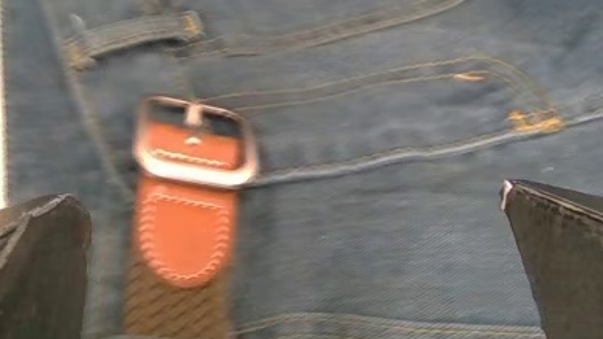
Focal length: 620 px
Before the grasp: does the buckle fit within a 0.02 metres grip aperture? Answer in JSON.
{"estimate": false}

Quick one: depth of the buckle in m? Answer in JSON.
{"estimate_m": 0.193}

